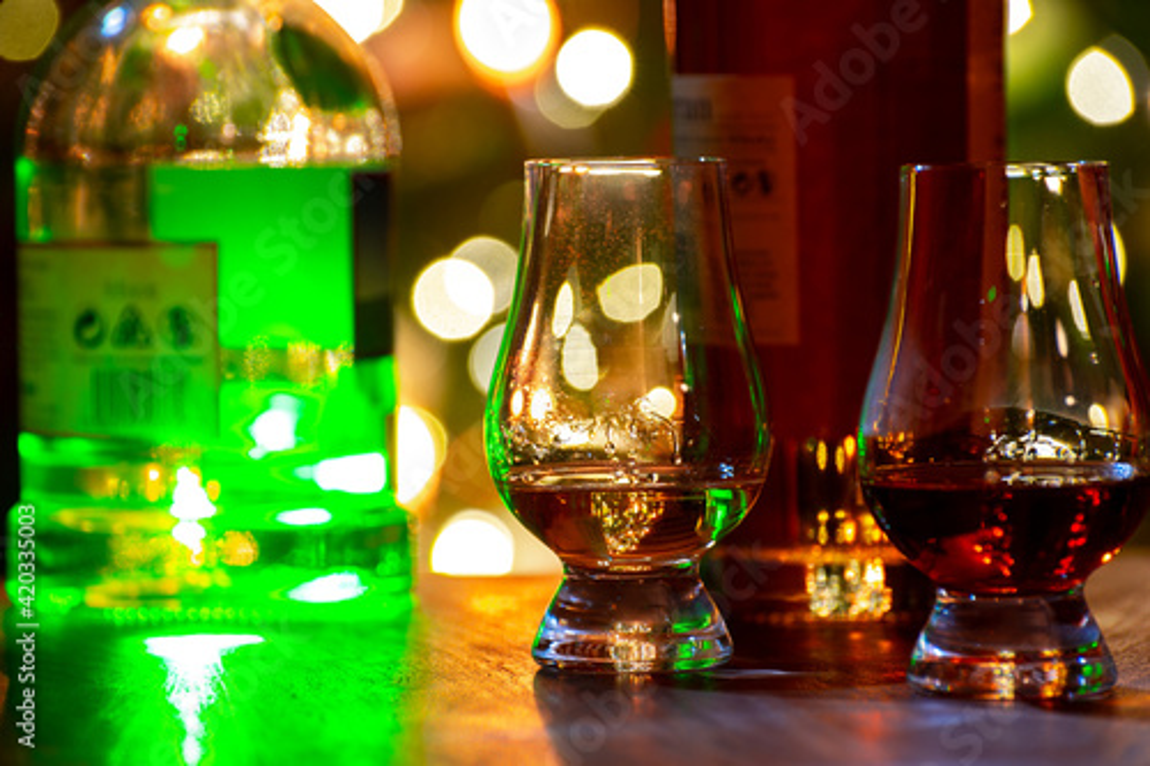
How far from the camera would you say the whisky glass at (629, 408) is?

67.7 centimetres

How far from the camera would you say the glass rim at (1010, 166) is?

66.0 centimetres

How far from the camera would you say the spot at (244, 187) is?

80.1 centimetres

How far from the camera would you say the paper tag on bottle at (753, 185) is?

76.0 centimetres

How far from the camera would you say the spot at (1054, 376) is?

65.9 centimetres

How far from the camera would you say the glass foot base at (1013, 649) is?

64.4 centimetres

Guess how far the spot at (263, 470) is from the lens.

80.6 centimetres

What's the distance between the whisky glass at (629, 408) and the glass foot base at (1013, 649)?

10.4 centimetres

